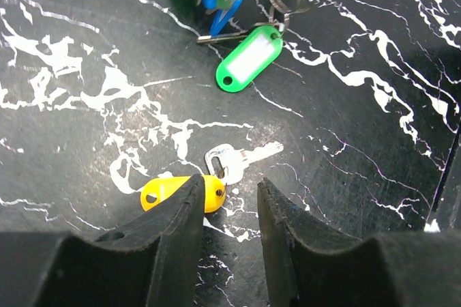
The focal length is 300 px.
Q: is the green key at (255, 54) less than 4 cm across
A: Yes
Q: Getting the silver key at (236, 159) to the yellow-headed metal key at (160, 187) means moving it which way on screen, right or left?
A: Left
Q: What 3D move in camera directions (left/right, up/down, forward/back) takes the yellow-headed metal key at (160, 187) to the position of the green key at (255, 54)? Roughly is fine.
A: 5 cm to the right, 8 cm up, 2 cm forward
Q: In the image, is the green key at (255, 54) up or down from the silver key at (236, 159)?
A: Up
